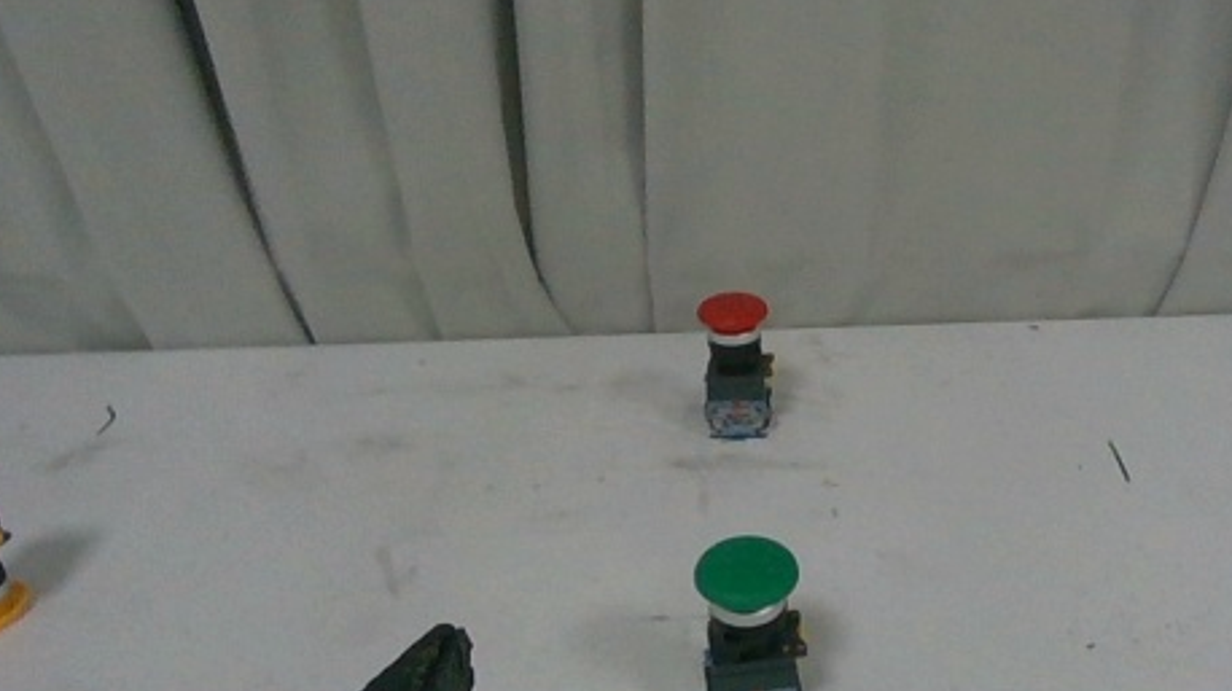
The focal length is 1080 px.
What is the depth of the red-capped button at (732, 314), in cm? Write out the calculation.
Real size ≈ 3.7 cm
Edges: (698, 314), (767, 314)
Size in the image = 767 - 698 = 69 px
Depth = focal length × real size / size in the image = 1080 × 3.7 / 69 = 57.9 cm
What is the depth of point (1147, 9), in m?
0.59
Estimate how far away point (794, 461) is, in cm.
58.5
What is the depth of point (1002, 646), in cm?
46.1
